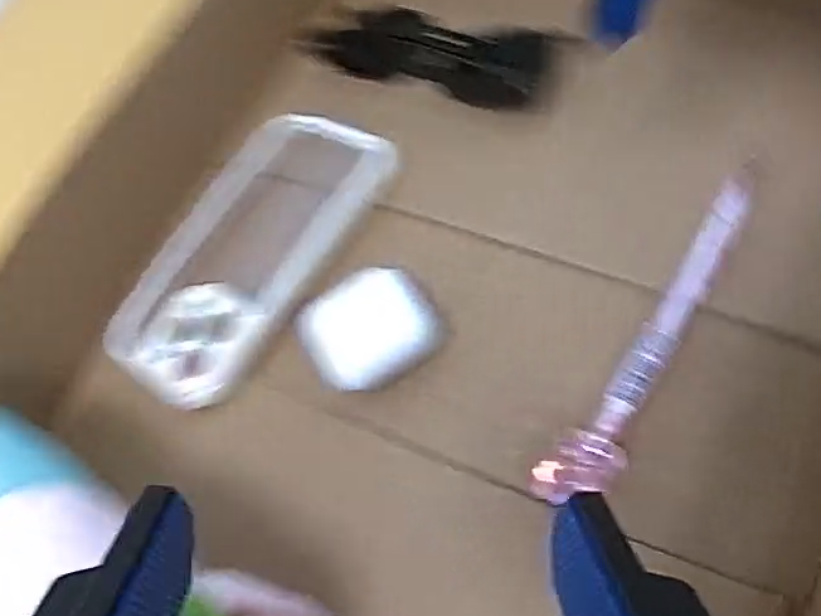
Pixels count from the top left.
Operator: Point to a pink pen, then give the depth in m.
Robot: (662,329), 0.270 m
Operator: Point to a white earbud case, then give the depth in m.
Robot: (368,326), 0.302 m
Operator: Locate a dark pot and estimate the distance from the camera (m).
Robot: Dark pot not found.
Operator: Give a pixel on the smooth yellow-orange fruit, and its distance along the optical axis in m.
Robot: No smooth yellow-orange fruit in view.
